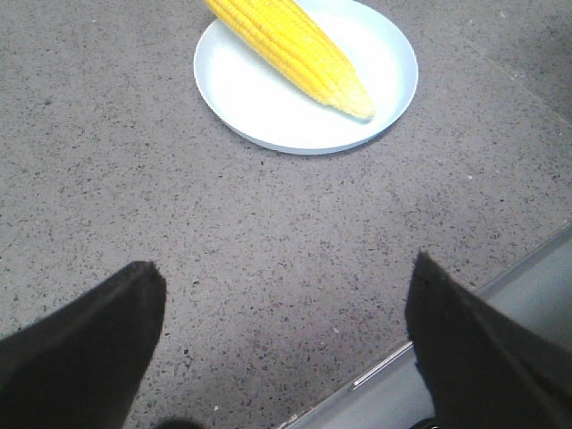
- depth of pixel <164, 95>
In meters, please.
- Close to 0.363 m.
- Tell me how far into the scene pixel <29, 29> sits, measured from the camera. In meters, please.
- Roughly 0.402 m.
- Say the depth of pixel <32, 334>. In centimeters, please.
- Looks like 7.4 cm.
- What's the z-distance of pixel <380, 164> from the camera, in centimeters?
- Roughly 33.2 cm from the viewpoint.
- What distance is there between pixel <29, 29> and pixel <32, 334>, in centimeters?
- About 41.7 cm.
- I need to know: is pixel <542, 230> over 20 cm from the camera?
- yes
